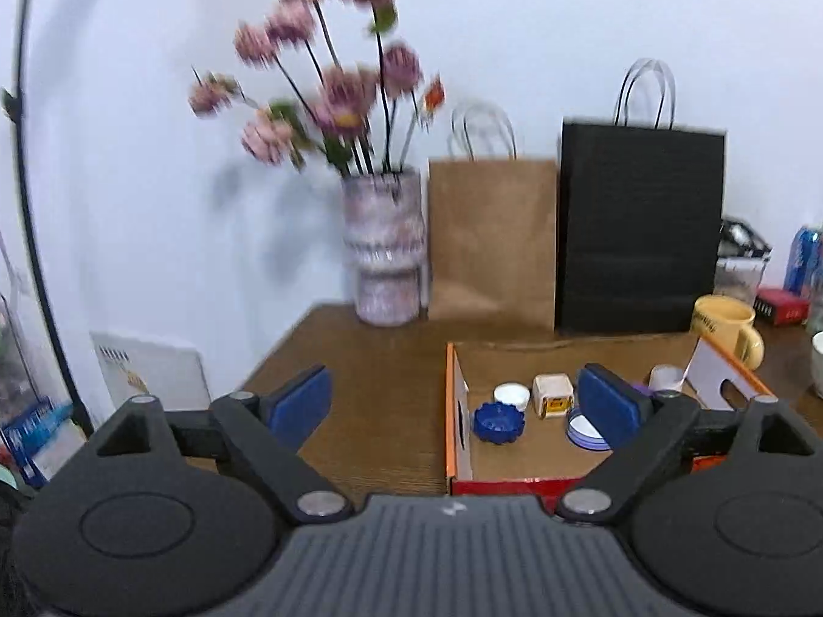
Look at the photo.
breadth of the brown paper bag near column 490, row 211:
20.6 cm.
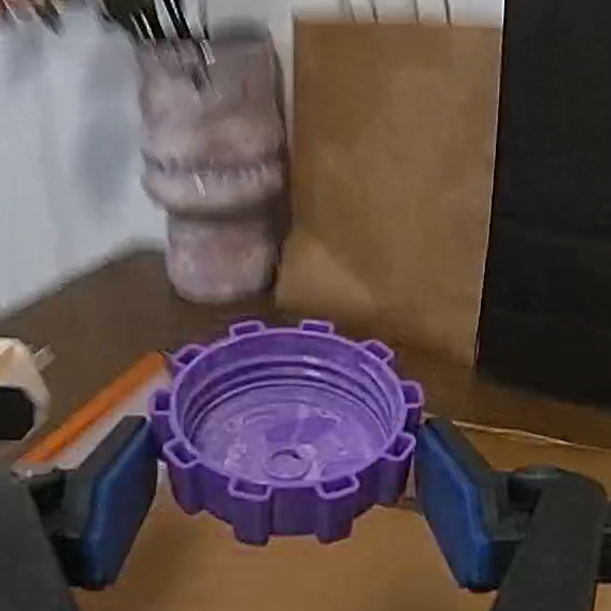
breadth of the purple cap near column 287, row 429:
4.5 cm.
